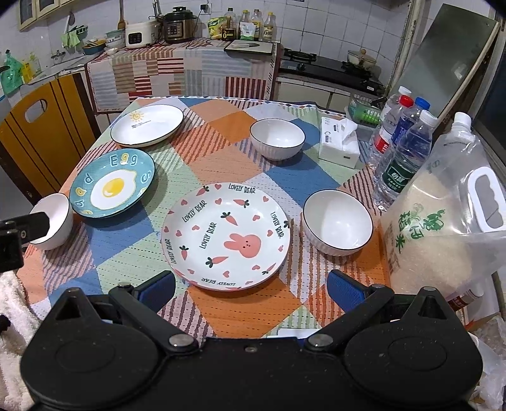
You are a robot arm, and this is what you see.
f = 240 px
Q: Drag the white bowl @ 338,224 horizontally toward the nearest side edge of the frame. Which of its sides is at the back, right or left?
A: Left
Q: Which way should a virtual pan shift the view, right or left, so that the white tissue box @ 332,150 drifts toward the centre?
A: Right
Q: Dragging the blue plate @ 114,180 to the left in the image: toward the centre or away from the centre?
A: Away from the centre
